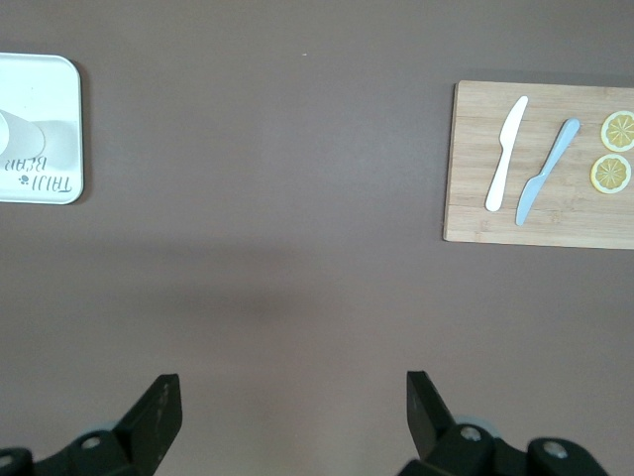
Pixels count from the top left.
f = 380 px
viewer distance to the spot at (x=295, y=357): 0.624 meters
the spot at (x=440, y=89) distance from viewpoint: 0.575 meters
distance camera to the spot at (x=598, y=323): 0.611 meters
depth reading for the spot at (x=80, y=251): 0.608 meters
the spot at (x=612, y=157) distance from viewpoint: 0.569 meters
